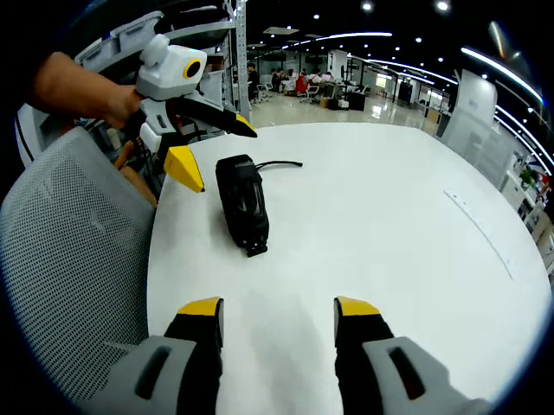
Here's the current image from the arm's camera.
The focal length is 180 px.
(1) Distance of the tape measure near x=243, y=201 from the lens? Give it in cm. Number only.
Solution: 18.0
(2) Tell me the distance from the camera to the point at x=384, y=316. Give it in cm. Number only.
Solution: 14.5
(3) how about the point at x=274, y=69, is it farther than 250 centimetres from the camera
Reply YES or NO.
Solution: YES
